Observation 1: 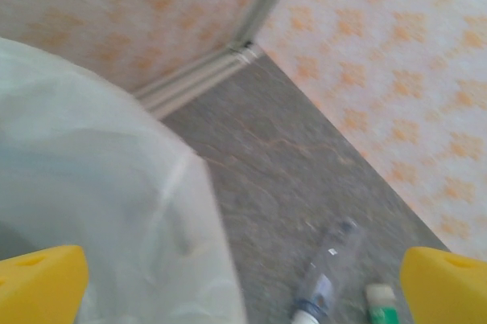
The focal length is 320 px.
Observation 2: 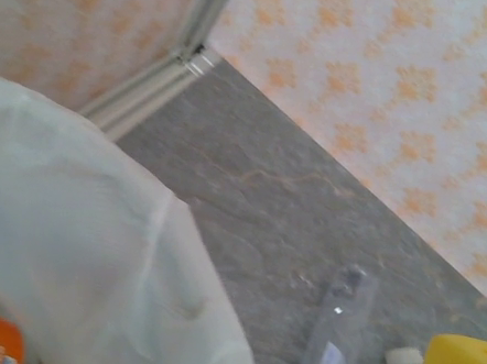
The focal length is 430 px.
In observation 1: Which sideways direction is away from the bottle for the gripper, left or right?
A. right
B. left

B

